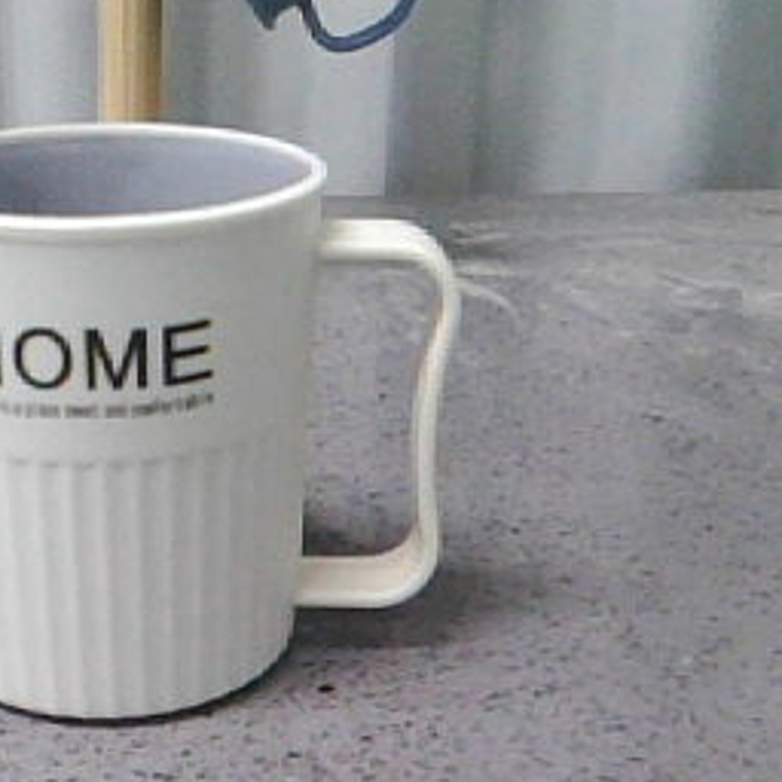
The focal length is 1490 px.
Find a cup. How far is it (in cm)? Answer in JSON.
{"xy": [96, 285], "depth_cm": 22.7}
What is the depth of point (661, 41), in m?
0.628
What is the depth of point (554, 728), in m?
0.276
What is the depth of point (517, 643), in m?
0.304
